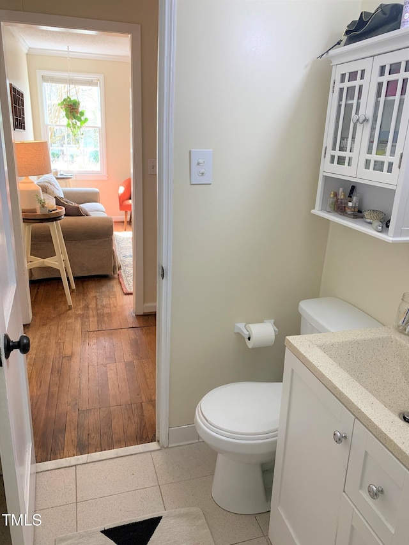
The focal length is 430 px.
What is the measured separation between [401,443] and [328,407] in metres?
0.27

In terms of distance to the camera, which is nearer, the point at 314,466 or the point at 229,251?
the point at 314,466

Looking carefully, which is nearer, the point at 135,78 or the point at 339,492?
the point at 339,492

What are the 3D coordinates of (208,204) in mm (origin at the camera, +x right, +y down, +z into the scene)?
(15, -286, 1785)

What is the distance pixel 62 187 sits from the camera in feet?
21.9

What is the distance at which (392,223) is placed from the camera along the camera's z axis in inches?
54.1

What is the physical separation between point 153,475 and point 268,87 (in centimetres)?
175

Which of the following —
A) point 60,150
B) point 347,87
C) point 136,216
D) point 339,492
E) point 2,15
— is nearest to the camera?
point 339,492

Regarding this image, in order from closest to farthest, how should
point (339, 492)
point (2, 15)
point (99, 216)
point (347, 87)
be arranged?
point (339, 492), point (347, 87), point (2, 15), point (99, 216)

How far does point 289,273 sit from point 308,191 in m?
0.39

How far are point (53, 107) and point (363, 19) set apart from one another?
19.8 ft

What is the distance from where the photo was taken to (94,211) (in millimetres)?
5164

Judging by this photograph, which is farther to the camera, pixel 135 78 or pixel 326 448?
pixel 135 78

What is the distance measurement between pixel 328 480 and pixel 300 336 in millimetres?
433

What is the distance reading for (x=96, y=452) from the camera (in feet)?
6.74

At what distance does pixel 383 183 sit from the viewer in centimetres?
139

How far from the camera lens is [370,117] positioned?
1425 mm

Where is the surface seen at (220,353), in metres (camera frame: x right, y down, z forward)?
(0.07, 0.38, 2.03)

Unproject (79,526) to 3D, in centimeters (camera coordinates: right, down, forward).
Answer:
(-49, 99, 167)

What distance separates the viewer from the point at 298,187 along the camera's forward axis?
1882mm

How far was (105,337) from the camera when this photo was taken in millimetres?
3176

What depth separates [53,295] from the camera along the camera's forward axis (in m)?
3.84

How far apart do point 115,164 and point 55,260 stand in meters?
3.70
